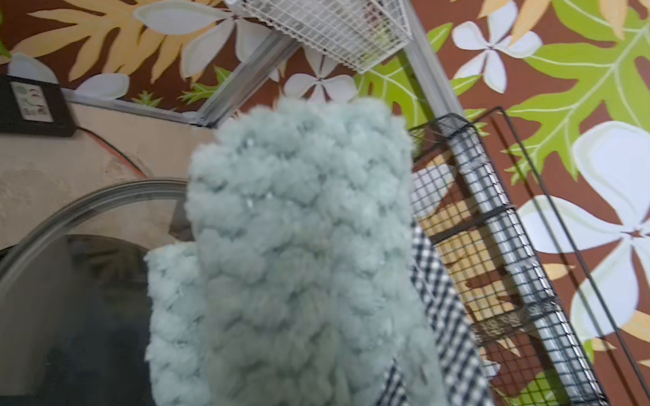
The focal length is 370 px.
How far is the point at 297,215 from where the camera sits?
0.065m

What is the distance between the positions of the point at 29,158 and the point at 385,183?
516 mm

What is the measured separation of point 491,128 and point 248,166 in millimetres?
508

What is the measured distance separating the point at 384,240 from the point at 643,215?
19.06 inches

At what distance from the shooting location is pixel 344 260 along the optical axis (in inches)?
2.79

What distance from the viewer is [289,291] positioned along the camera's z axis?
0.208 ft

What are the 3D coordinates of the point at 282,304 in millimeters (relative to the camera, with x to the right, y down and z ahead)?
(-8, 17, 63)

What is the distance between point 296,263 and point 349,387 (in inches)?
1.02

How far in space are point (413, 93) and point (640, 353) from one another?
0.399 meters

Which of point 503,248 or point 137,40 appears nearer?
point 503,248

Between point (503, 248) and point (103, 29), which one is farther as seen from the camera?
point (103, 29)

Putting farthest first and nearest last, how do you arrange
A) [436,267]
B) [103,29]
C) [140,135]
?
[140,135], [103,29], [436,267]

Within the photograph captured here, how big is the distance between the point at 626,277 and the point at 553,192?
0.114 meters

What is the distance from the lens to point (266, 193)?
0.064m

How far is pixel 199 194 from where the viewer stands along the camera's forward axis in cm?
6.5

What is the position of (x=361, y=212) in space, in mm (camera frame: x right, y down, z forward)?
(7, 2, 71)

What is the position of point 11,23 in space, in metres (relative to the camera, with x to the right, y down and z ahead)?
(-0.381, -0.202, 0.434)

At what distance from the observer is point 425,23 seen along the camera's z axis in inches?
21.95

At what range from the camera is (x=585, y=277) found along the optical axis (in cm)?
45.6

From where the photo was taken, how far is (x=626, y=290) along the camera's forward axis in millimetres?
435

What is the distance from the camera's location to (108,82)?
585 millimetres

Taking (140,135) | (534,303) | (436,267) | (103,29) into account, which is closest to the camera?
(436,267)

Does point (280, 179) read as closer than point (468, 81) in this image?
Yes
